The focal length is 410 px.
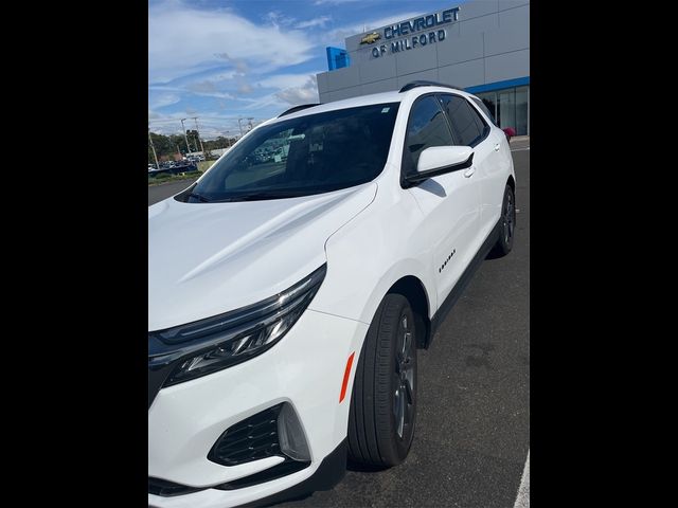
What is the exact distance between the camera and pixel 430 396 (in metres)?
2.33

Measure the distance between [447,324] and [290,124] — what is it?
1.88m

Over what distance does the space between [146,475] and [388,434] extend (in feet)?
2.93

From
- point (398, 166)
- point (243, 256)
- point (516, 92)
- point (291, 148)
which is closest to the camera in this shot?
point (243, 256)

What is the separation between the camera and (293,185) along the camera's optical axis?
233cm

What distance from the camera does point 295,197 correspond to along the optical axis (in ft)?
7.02

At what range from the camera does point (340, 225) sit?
1.65 meters

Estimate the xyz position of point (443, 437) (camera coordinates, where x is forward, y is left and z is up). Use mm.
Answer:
(2012, -513, -904)

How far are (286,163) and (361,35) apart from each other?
108 ft

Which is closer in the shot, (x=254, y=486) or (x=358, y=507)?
(x=254, y=486)

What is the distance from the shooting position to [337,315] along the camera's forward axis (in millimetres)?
1430

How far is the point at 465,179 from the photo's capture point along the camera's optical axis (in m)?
2.81

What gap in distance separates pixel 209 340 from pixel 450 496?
47.8 inches

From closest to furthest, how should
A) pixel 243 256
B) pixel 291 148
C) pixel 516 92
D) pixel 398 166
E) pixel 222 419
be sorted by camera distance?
1. pixel 222 419
2. pixel 243 256
3. pixel 398 166
4. pixel 291 148
5. pixel 516 92

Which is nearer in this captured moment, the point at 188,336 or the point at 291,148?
the point at 188,336

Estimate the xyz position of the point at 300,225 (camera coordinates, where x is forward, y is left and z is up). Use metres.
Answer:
(1.68, 0.16, 0.12)

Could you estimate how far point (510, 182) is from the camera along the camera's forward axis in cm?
427

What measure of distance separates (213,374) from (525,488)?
4.52 feet

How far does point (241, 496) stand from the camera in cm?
126

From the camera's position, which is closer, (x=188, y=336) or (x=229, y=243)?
(x=188, y=336)

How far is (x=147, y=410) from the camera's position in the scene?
3.80ft

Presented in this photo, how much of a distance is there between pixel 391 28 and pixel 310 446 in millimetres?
32848

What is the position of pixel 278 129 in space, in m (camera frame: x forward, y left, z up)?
(2.97, 0.44, 0.90)
